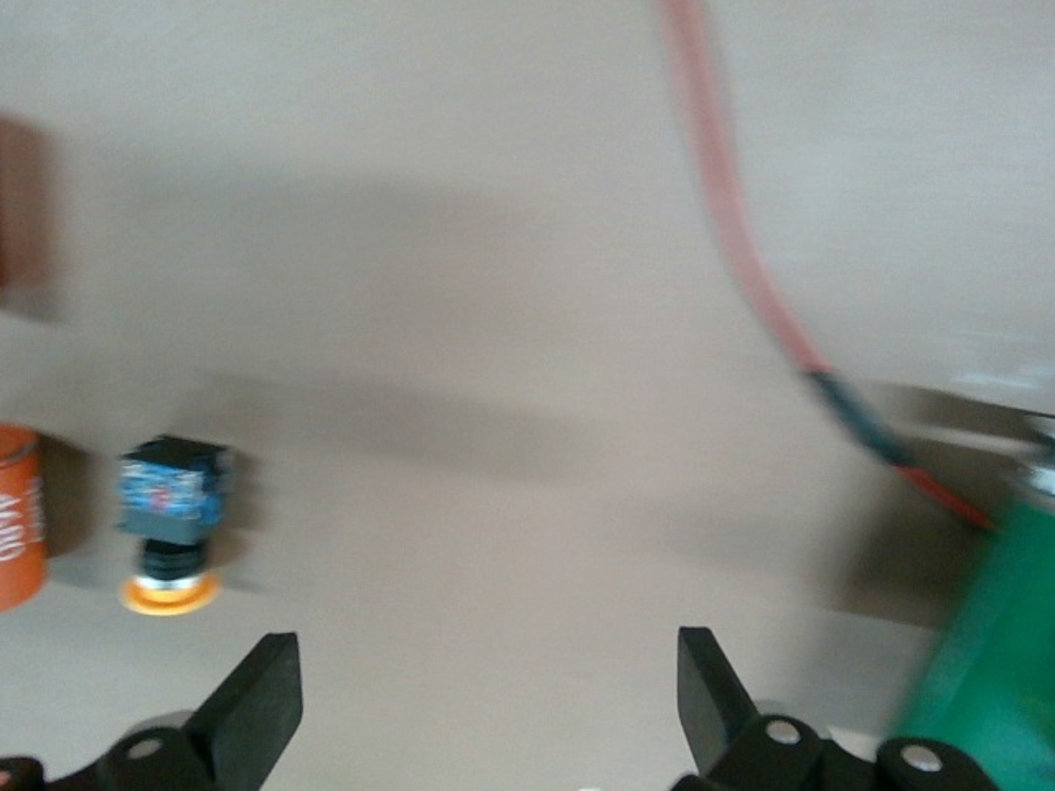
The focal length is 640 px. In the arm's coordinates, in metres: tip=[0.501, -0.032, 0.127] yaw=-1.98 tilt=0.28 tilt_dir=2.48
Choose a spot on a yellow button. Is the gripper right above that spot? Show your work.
Yellow button: at (168, 538)
Going straight down, the gripper lands at: (531, 434)
Offset right in the image ~ -0.164 m
Offset up in the image ~ -0.042 m
Image right, in the arm's axes = (cos(yaw), sin(yaw)) = (cos(-1.98), sin(-1.98)) = (-0.398, -0.917)
Image up, in the arm's axes = (-sin(yaw), cos(yaw)) = (0.917, -0.398)
Move = offset right * image right + offset up * image up = -0.164 * (-0.398, -0.917) + (-0.042) * (0.917, -0.398) = (0.027, 0.167) m
New position = tip + move = (0.501, -0.032) + (0.027, 0.167) = (0.528, 0.135) m
Length of the move = sqrt(0.027**2 + 0.167**2) = 0.169 m
Lined up (within 0.02 m)? 0.169 >= 0.02, so no
